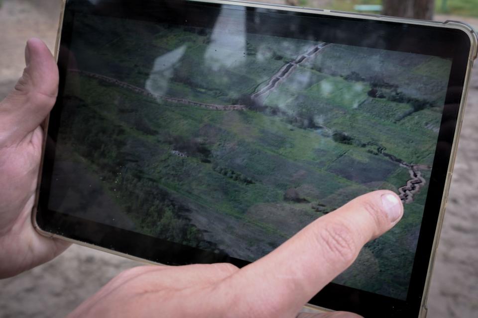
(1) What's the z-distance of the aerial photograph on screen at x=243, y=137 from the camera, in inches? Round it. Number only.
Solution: 11
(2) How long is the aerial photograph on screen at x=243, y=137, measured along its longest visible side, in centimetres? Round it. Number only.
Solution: 21
